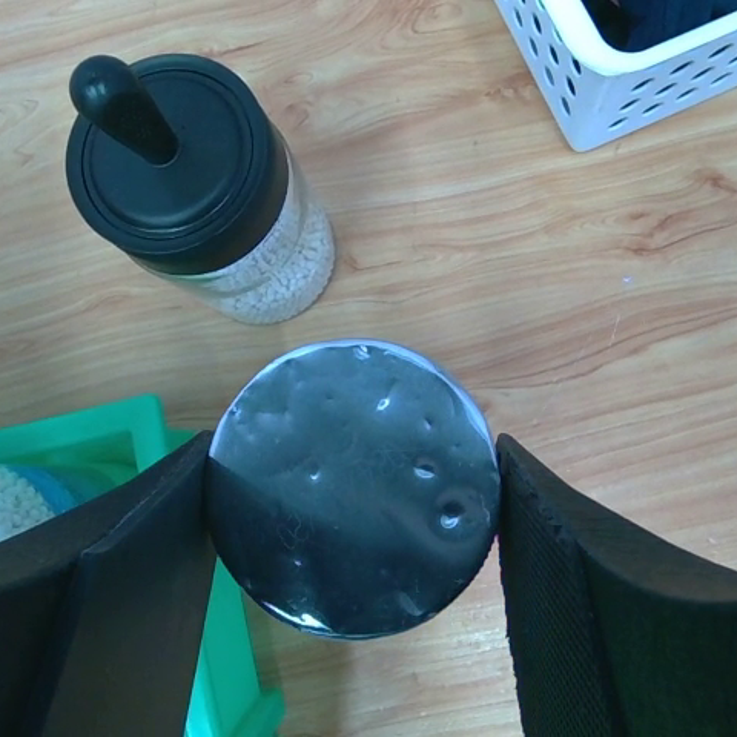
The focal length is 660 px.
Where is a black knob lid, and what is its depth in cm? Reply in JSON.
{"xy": [109, 95], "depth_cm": 15.3}
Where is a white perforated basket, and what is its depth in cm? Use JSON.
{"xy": [611, 91], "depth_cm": 22.7}
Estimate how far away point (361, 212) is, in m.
0.297
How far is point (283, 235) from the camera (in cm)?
22.2
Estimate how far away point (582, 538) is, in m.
0.086
